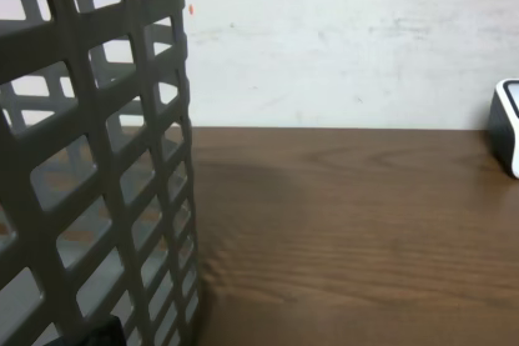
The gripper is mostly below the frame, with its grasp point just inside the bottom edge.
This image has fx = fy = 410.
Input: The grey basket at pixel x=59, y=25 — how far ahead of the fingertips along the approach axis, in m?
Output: 0.051 m
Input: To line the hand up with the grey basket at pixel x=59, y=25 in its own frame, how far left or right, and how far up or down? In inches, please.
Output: 2.8 in left, 2.6 in up
